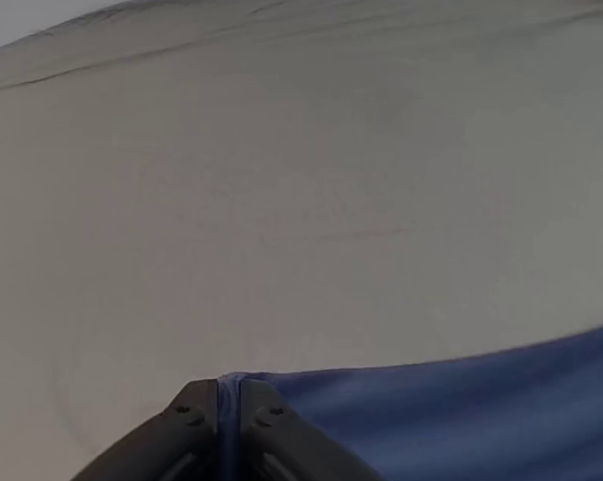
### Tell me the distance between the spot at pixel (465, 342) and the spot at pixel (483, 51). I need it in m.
0.480

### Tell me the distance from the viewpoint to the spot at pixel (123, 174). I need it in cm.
40.0

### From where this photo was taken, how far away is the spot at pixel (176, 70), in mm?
568

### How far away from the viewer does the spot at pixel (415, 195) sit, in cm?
35.9

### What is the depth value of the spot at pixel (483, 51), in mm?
566

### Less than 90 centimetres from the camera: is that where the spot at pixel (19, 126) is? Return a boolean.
true

